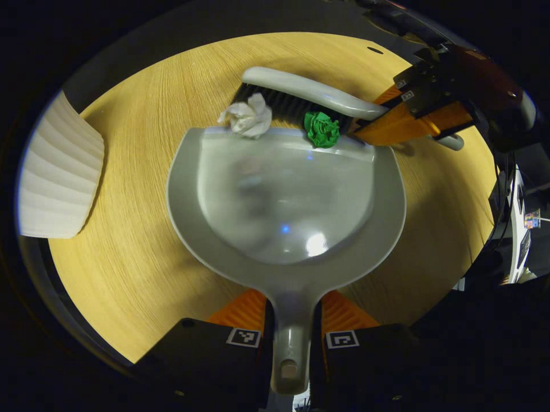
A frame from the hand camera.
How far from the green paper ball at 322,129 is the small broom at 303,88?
47 millimetres
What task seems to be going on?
Crumpled scraps are being swept into a dustpan with a brush.
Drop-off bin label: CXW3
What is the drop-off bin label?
The drop-off bin label is CXW3.
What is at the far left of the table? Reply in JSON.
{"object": "white ribbed container"}
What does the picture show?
A robot's wrist or gripper camera looks down at a round wooden table where crumpled scraps, a hand brush and other items are being handled by robot grippers.
